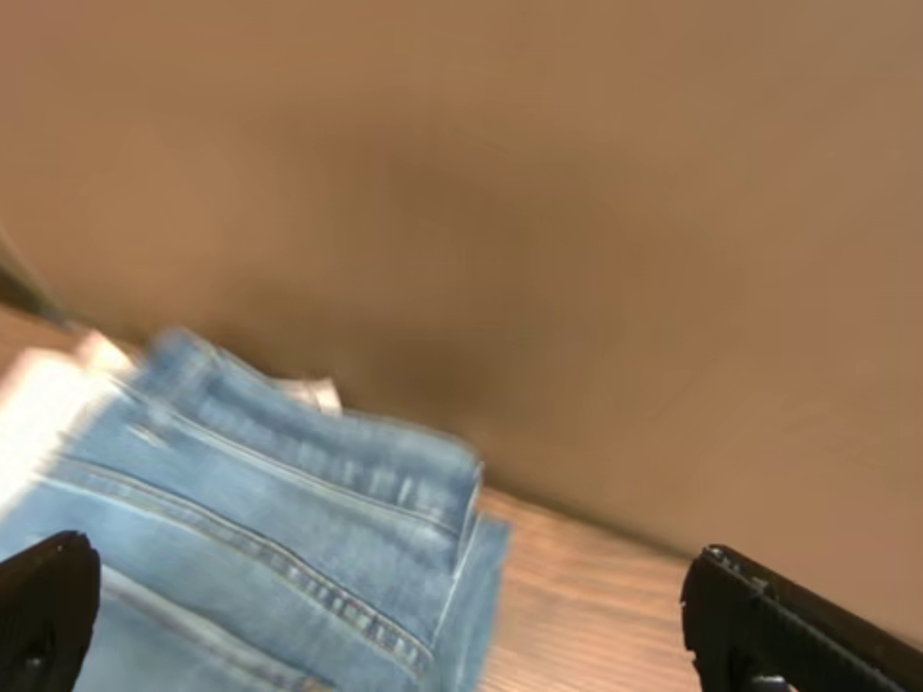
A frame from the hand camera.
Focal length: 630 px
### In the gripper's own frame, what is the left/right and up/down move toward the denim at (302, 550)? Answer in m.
0.040 left, then 0.125 down

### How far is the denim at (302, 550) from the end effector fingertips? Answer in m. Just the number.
0.187

